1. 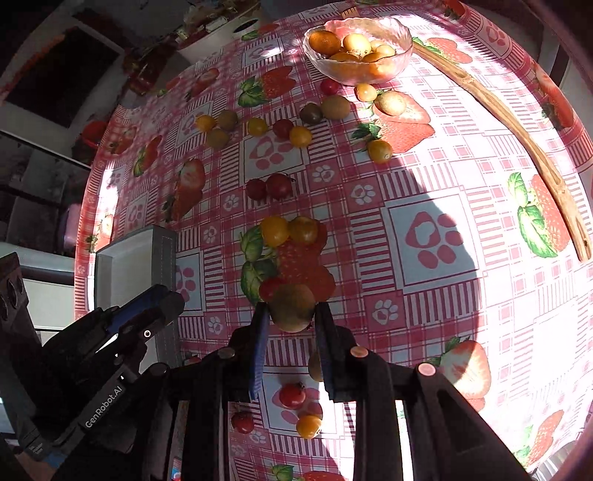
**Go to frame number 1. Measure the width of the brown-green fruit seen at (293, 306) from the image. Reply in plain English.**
The real-world width of the brown-green fruit seen at (293, 306) is close to 0.9 in.

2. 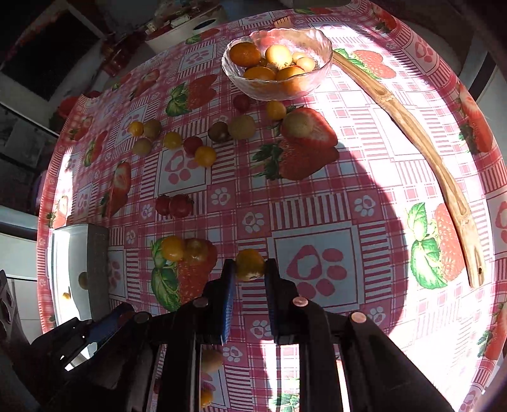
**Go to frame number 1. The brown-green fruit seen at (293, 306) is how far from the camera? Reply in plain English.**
The distance from the camera to the brown-green fruit seen at (293, 306) is 4.5 in.

